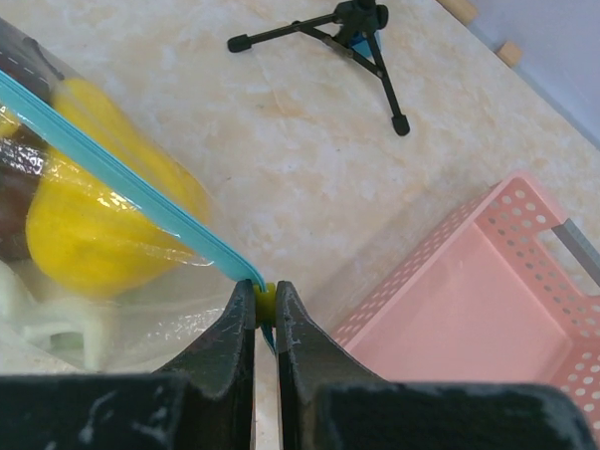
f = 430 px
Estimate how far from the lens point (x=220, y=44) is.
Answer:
Around 0.418m.
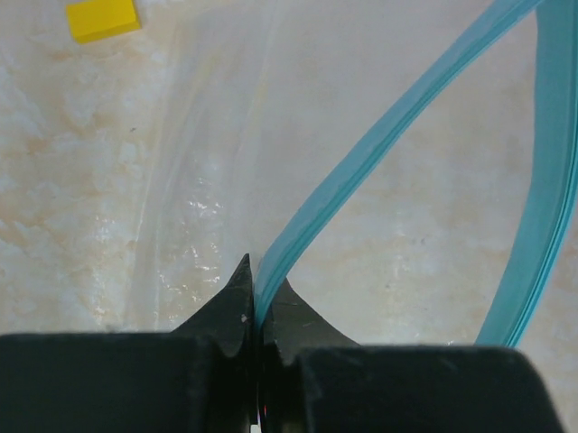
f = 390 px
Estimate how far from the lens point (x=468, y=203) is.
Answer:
Around 0.318m.
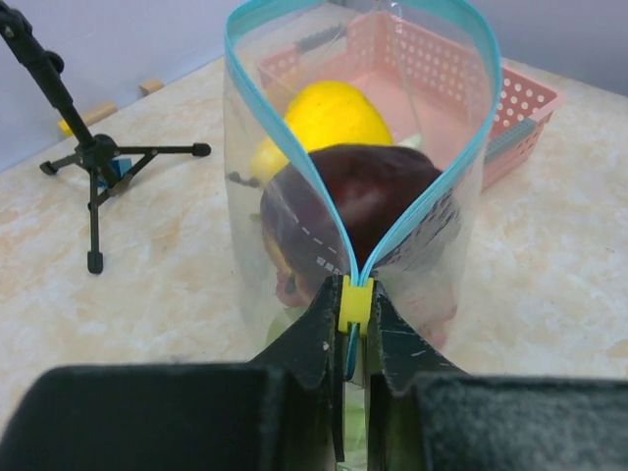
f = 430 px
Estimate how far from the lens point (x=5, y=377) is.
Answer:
Around 0.375m.
